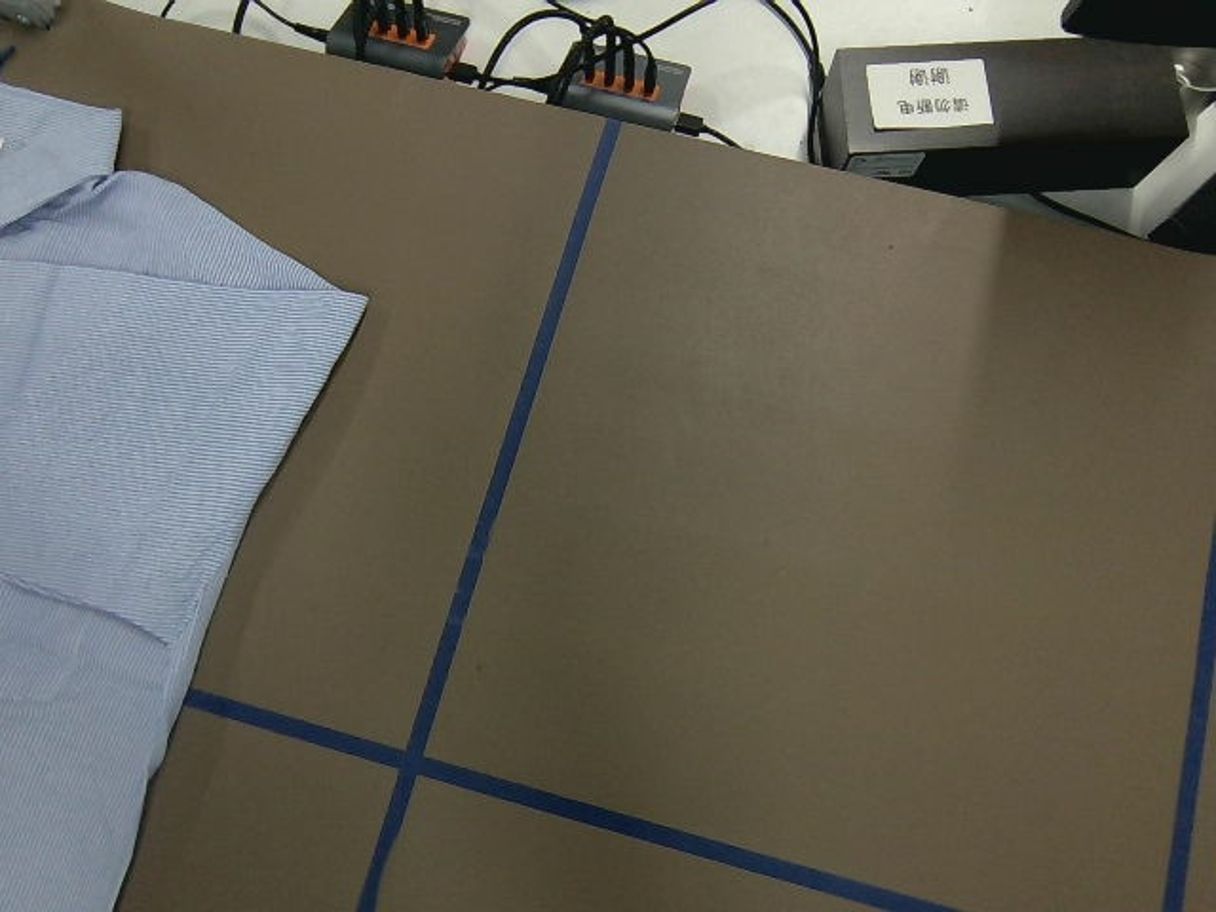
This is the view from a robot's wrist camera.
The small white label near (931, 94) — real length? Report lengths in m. 0.078 m or so.
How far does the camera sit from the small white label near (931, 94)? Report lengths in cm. That's 58.9 cm.
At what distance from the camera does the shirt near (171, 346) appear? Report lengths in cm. Somewhere near 52.5 cm.
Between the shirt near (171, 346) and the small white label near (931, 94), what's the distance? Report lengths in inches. Estimated: 20.2 in.
